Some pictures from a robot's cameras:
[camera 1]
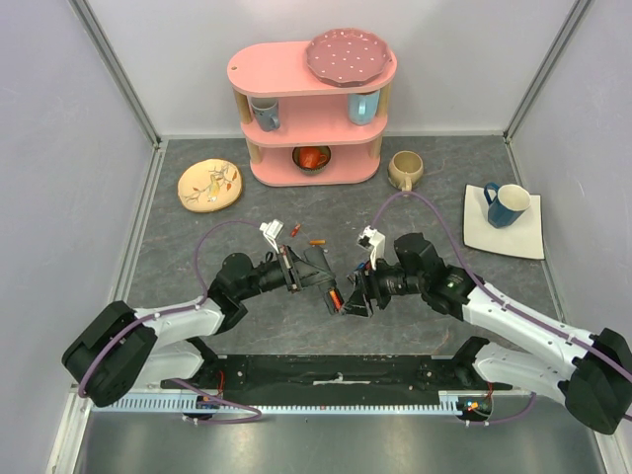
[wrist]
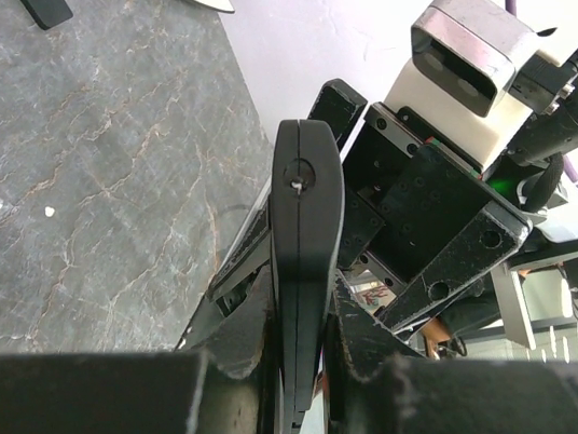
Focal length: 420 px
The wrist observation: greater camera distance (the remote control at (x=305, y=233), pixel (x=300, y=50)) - Pixel (x=300, y=50)
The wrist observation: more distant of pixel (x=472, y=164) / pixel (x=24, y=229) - Pixel (x=24, y=229)
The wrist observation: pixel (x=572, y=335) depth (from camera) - 154.9 inches
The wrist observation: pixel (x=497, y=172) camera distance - 11.1 inches
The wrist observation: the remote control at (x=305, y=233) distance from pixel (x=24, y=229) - 9.5 inches
